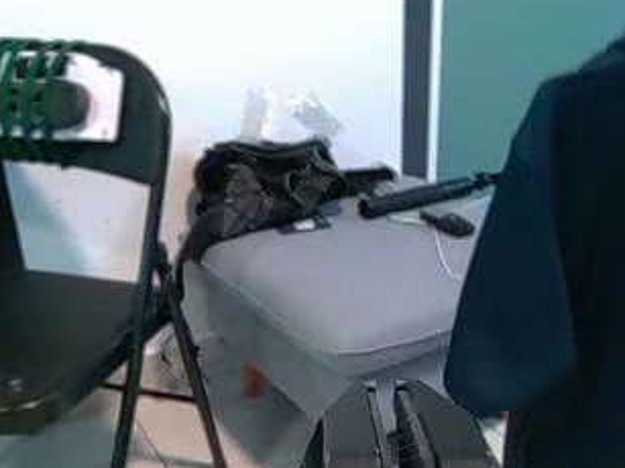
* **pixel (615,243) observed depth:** 63.7 cm.
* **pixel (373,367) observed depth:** 105.9 cm.
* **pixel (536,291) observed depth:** 64.0 cm.
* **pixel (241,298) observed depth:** 122.5 cm.
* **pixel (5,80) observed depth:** 104.8 cm.
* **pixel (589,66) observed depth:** 60.0 cm.
